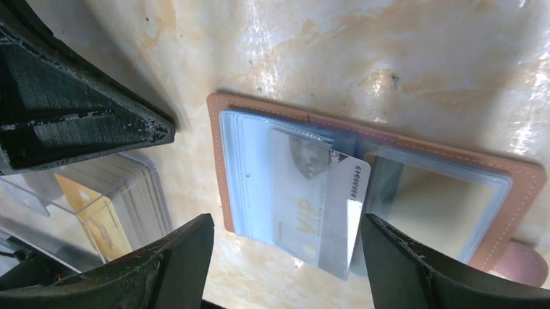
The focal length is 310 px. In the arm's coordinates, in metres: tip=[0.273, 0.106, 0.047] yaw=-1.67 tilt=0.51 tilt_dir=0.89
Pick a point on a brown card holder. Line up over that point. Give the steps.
Brown card holder: at (528, 175)
Where the gripper would land: (308, 189)
Gap right in the image ≈ 0.092 m
Gap up in the image ≈ 0.031 m
Image right, in the arm's axes = (cos(yaw), sin(yaw)) = (cos(-1.67), sin(-1.67)) = (-0.099, -0.995)
Image up, in the arm's axes = (-sin(yaw), cos(yaw)) = (0.995, -0.099)
Move = gap right × image right + gap up × image up = 0.092 × (-0.099, -0.995) + 0.031 × (0.995, -0.099) = (0.022, -0.095) m
New position = tip + move = (0.273, 0.106) + (0.022, -0.095) = (0.295, 0.011) m
Distance to move = √(0.022² + (-0.095)²) = 0.098 m
Lined up before moving (within 0.02 m)? 0.098 ≥ 0.02, so no
